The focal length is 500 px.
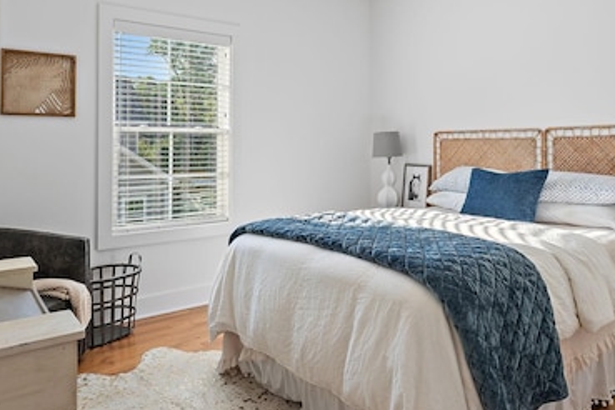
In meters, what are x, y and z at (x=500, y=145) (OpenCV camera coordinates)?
(1.48, -0.45, 3.72)

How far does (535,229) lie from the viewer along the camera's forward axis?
263 cm

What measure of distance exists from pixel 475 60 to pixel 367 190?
66.7 inches

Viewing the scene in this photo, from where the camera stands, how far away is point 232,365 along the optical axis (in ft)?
9.11

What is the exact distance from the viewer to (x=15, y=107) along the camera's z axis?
3254 mm

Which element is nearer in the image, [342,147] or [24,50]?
[24,50]

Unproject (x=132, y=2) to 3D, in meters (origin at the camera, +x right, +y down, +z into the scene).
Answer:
(-1.23, -1.45, 3.59)

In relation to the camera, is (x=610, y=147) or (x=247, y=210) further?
(x=247, y=210)

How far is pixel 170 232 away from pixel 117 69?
1.23 m

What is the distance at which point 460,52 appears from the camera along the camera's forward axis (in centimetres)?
399

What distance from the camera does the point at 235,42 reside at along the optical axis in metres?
4.05

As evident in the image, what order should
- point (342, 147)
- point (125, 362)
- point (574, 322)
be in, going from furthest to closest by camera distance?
point (342, 147), point (125, 362), point (574, 322)

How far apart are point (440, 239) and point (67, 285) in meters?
1.94

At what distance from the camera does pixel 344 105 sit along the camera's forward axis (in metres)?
4.75

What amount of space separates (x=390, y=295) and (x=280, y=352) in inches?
28.1

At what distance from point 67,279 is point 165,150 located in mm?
1194

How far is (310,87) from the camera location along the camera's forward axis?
4518 mm

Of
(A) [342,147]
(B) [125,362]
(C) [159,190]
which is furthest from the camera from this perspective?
(A) [342,147]

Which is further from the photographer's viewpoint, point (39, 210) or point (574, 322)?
point (39, 210)

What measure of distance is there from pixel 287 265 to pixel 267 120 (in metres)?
2.29

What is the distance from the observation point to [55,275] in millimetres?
3084

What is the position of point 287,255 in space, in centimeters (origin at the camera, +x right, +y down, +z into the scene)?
(-8, 22, 227)

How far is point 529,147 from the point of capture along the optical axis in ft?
11.6
